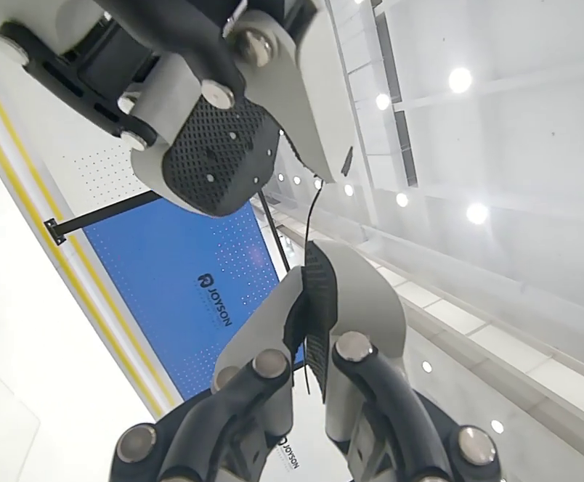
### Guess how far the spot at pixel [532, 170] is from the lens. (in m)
about 3.85 meters

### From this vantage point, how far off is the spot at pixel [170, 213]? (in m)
about 2.10 meters

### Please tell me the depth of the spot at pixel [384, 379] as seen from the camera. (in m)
about 0.07 meters

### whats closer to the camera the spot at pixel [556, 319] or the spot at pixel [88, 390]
the spot at pixel [88, 390]

